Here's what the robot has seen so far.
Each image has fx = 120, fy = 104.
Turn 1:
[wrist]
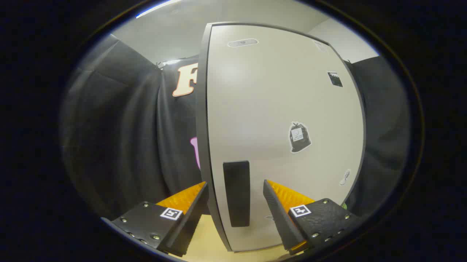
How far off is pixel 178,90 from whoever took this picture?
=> Approximately 0.736 m.
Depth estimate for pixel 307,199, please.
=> Approximately 0.085 m.
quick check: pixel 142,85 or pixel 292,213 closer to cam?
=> Pixel 292,213.
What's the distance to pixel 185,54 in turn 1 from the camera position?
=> Approximately 0.801 m.
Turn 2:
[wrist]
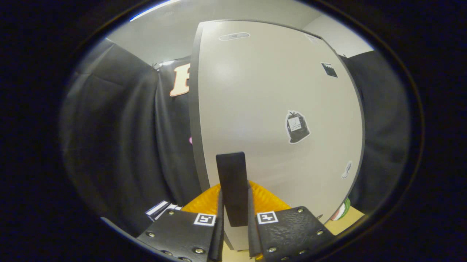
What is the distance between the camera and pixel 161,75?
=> Approximately 0.690 m.
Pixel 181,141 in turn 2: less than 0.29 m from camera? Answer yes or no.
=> No.
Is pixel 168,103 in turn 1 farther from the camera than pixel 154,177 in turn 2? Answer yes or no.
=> Yes.
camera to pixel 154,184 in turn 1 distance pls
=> Approximately 0.548 m.
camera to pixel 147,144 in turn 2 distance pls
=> Approximately 0.571 m.
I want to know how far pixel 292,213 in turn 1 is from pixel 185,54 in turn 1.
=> Approximately 1.325 m.
